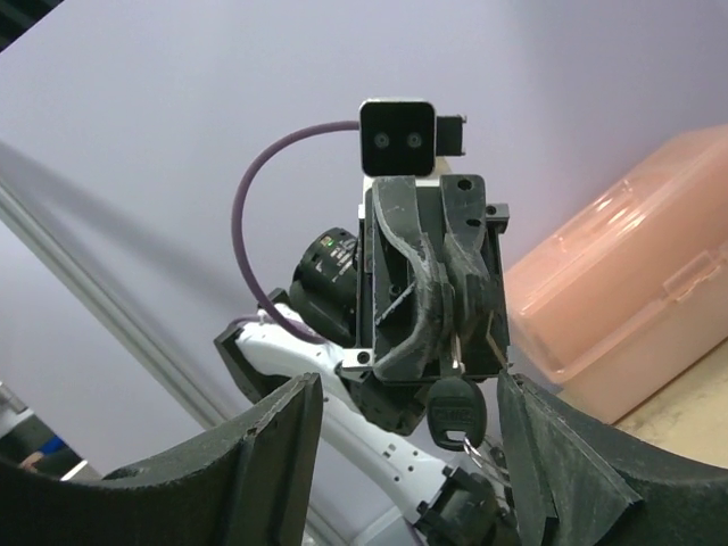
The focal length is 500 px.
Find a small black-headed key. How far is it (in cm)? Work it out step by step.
Position in the image: (456, 412)
Opposite edges: (456, 378), (456, 451)
Span in the image = 451 - 378 = 73 px
Actual span: about 2.4 cm
Distance from the camera = focal length * actual span / span in the image = 500 * 2.4 / 73 = 16.4 cm
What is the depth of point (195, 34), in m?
0.699
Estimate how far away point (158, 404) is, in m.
0.923
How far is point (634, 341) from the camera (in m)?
0.619
